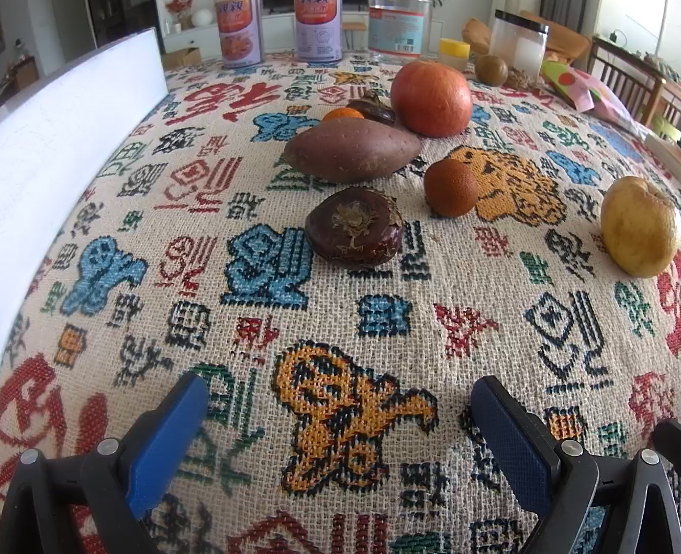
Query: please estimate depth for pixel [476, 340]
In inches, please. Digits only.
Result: 4.9
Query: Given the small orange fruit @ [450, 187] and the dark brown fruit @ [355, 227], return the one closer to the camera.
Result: dark brown fruit
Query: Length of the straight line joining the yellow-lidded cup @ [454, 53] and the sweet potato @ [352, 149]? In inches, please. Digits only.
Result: 13.9
